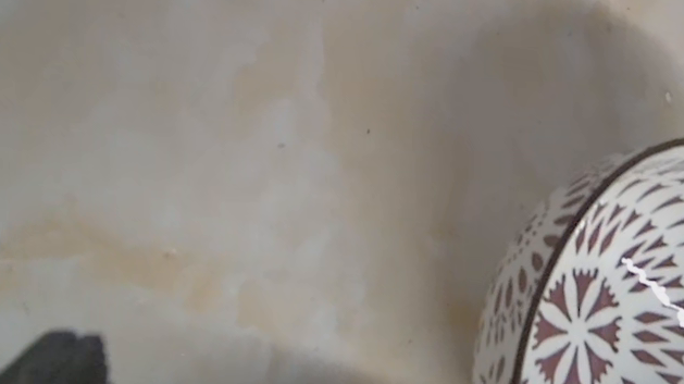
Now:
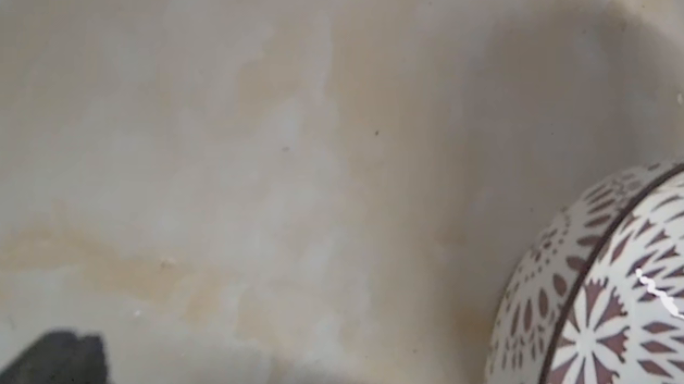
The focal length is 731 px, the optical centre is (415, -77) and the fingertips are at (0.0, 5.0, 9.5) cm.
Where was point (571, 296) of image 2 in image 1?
[547, 271]
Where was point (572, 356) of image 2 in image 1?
[564, 345]
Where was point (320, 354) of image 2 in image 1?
[317, 342]
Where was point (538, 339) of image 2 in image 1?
[517, 314]
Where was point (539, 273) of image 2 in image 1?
[520, 254]
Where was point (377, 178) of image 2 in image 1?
[370, 174]
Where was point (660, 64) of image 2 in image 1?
[647, 64]
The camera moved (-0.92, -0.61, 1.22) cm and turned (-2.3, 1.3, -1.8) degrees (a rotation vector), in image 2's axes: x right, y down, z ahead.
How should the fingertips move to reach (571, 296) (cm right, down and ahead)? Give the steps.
Match in image 1: (547, 271)
Lens distortion: small
Corrected for the turn = (547, 271) rotated by (2.3, -1.3, 1.8) degrees = (517, 238)
Disparity in y = 238 − 296 = -58 px
Pixels from centre = 238 − (-77) = 315 px
Depth = (focal length × move down − pixels from centre × move ahead) ÷ disparity = (731 × (-0.61) − 315 × 1.22) ÷ (-58) = (-445.91 − 384.3) ÷ (-58) = -830.21 ÷ (-58) = 14.3 cm
Right of the camera ≈ 3.0 cm
Down from the camera ≈ 6.8 cm
From the fingertips = (right, down, depth) − fingertips = (3.0, 6.8, 14.3) − (0.0, 5.0, 9.5) = (3.0, 1.8, 4.8) cm
Is that point where the fingertips would close? no
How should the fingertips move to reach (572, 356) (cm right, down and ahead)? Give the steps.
Match in image 1: (564, 345)
Lens distortion: small
Corrected for the turn = (564, 345) rotated by (2.3, -1.3, 1.8) degrees = (531, 309)
Disparity in y = 309 − 356 = -47 px
Pixels from centre = 309 − (-77) = 386 px
Depth = (focal length × move down − pixels from centre × move ahead) ÷ disparity = (731 × (-0.61) − 386 × 1.22) ÷ (-47) = (-445.91 − 470.92) ÷ (-47) = -916.83 ÷ (-47) = 19.5 cm
Right of the camera ≈ 4.2 cm
Down from the camera ≈ 10.8 cm
From the fingertips = (right, down, depth) − fingertips = (4.2, 10.8, 19.5) − (0.0, 5.0, 9.5) = (4.2, 5.8, 10.0) cm
Is that point where the fingertips would close? no
